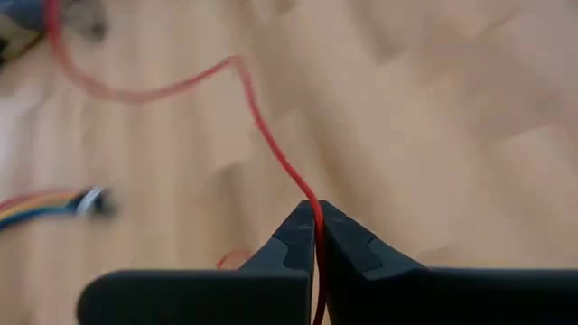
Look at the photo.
<question>What depth does the camera see the surface at column 391, row 190 at? Measure in centimeters. A rough figure will do. Just the number.</question>
<answer>25</answer>
<question>Range to the surface at column 214, row 173? Measure in centimeters. A rough figure will do. Just the number.</question>
<answer>28</answer>
<question>depth of the surface at column 70, row 85
Measure in centimeters. A rough figure will do. Just the number.</question>
<answer>37</answer>
<question>What distance separates the surface at column 89, row 247 from the camera? Measure in centimeters. A rough figure will do. Just the number.</question>
<answer>27</answer>
<question>Pick the nearer of the surface at column 517, row 66 and the surface at column 501, row 217.</question>
<answer>surface at column 501, row 217</answer>
<question>What's the range from the camera to the surface at column 254, row 69? Measure in centimeters. A rough figure will do. Just the number.</question>
<answer>33</answer>
